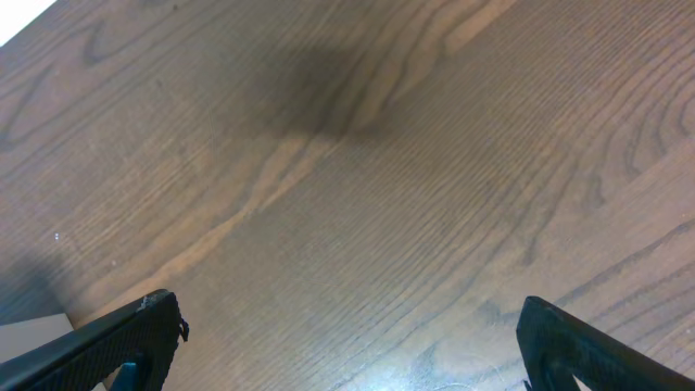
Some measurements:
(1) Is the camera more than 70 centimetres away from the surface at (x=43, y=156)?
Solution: no
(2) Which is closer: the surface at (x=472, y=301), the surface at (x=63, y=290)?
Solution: Going with the surface at (x=472, y=301).
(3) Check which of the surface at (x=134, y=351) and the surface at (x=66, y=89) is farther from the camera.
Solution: The surface at (x=66, y=89) is farther.
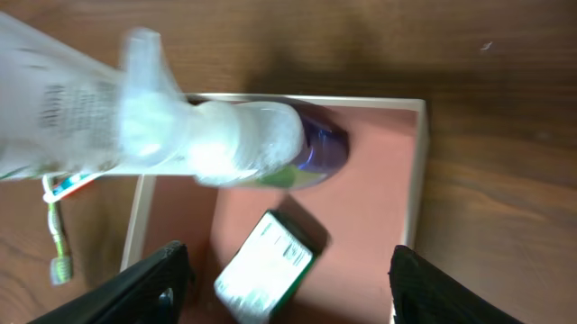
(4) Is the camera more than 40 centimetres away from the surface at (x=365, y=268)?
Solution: no
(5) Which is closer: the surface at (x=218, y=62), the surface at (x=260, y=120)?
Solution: Going with the surface at (x=260, y=120).
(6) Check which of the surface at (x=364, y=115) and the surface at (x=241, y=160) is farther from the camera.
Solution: The surface at (x=364, y=115) is farther.
